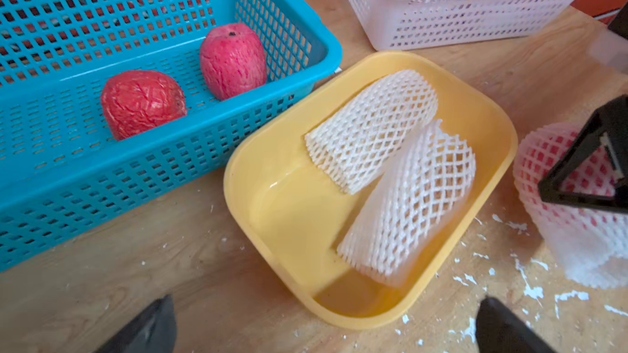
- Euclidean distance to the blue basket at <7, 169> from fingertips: 35.4 centimeters
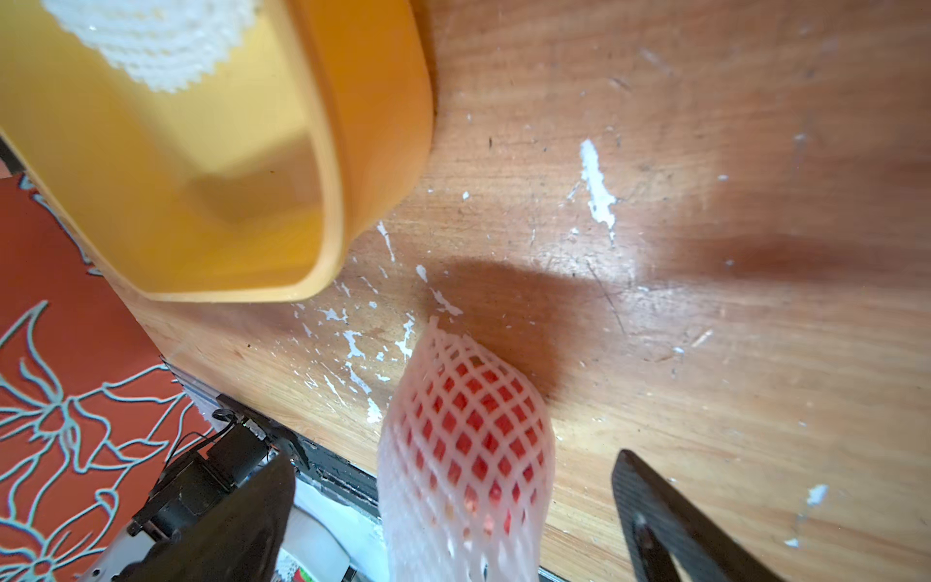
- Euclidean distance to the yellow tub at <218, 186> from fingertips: 23.1 centimeters
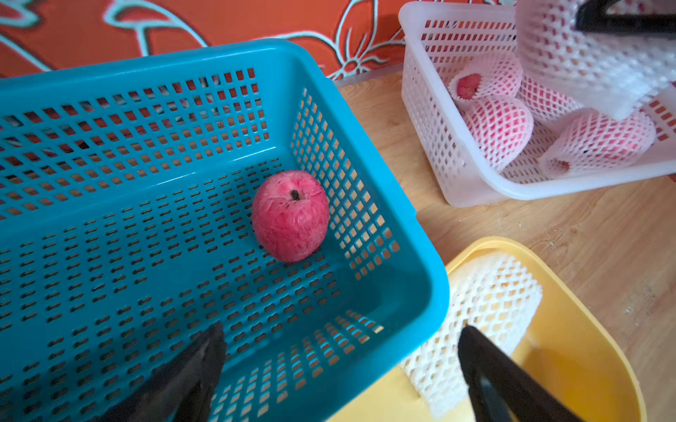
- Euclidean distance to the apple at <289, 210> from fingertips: 11.0 centimeters
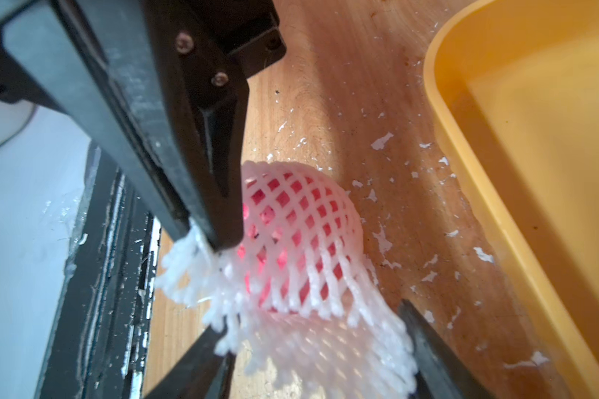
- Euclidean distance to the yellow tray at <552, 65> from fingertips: 22.9 centimeters
